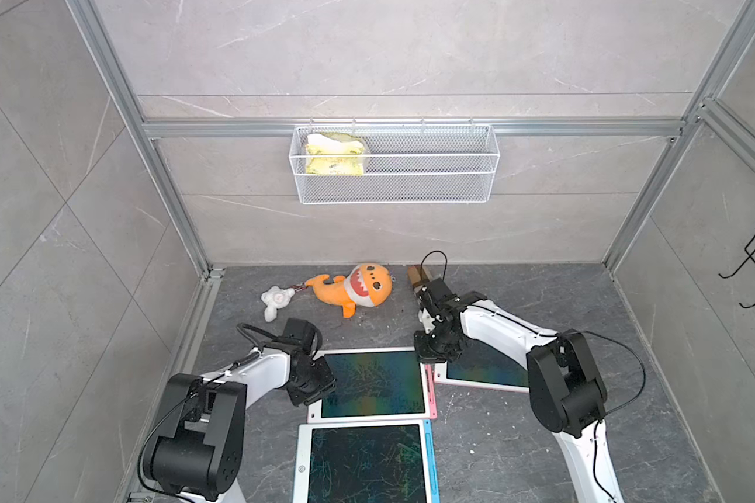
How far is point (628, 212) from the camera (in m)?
1.129
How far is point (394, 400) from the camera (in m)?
0.953
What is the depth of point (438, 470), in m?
0.861
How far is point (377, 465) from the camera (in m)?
0.867
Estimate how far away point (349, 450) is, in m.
0.888
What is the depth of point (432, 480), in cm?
84.7
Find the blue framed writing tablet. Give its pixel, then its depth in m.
(347, 469), 0.860 m
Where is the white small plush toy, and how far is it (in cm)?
(274, 299), 110.0 cm
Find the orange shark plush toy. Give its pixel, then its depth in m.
(366, 284), 1.070 m
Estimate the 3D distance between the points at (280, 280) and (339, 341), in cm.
27.6
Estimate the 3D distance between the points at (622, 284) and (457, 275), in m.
0.489
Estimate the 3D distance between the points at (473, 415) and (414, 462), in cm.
17.1
